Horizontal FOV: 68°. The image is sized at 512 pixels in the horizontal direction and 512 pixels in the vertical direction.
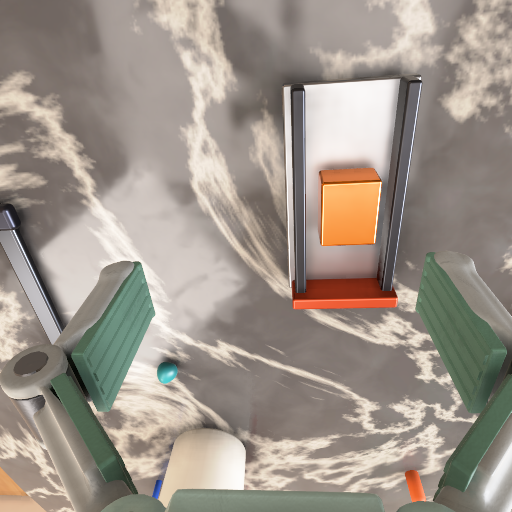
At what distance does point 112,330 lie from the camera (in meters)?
0.110

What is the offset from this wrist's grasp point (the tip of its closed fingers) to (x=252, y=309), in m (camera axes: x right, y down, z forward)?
(-0.012, 0.037, 0.196)

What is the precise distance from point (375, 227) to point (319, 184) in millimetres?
45

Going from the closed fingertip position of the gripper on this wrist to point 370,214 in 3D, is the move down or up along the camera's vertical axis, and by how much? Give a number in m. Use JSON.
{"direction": "up", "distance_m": 0.036}

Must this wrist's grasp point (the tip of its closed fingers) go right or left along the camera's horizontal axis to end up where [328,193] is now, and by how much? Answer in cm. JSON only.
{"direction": "right", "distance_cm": 3.5}

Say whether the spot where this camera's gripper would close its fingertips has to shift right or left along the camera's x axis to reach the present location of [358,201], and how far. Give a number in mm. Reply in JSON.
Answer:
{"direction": "right", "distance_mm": 54}

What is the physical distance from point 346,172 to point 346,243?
0.149 feet

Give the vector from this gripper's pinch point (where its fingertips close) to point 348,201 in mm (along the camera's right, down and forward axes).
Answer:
(48, -43, 96)

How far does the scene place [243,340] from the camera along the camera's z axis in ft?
1.159

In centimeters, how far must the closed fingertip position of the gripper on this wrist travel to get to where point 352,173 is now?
12.8

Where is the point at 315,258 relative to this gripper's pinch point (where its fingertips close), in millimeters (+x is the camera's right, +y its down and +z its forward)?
(36, -8, 148)

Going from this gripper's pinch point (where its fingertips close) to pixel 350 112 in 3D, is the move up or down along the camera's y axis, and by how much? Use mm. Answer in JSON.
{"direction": "up", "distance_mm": 96}

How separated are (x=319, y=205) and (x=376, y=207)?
36 mm

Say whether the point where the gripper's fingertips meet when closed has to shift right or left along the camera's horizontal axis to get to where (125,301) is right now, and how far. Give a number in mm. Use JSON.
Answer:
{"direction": "left", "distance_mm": 50}

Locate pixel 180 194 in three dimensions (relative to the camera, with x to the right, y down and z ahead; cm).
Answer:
(-5.5, -4.5, 27.7)

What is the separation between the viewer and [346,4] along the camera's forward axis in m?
0.210

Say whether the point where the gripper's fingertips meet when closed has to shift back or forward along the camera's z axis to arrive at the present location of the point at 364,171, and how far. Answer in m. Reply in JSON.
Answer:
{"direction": "forward", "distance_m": 0.102}

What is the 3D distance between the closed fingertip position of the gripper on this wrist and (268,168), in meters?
0.145

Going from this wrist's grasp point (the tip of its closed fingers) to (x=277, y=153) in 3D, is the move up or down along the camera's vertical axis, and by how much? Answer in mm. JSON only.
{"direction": "up", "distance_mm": 79}

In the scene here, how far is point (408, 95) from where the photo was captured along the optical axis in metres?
0.204
